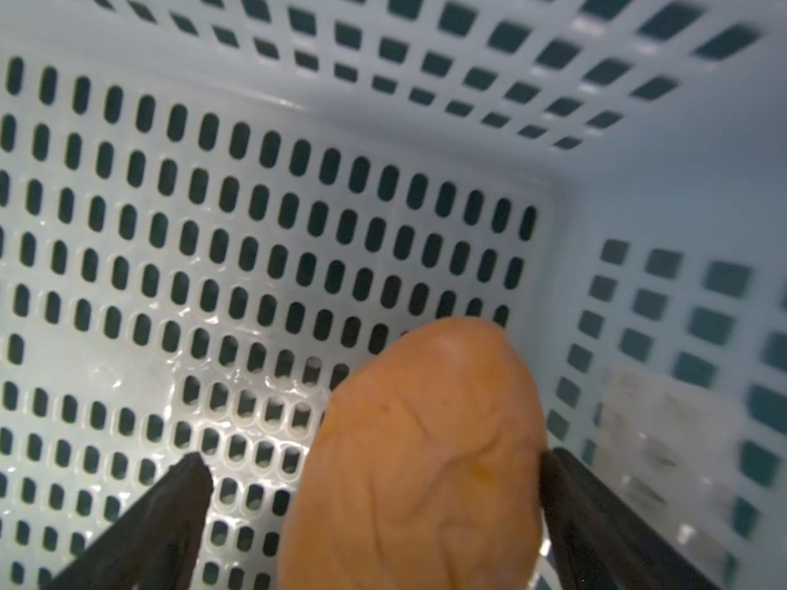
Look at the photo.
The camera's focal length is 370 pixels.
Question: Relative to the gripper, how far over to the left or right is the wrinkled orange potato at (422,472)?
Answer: right by 12 mm

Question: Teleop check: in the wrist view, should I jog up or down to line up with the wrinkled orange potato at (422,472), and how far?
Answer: up by 12 mm

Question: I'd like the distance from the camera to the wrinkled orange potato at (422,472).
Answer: 85 mm

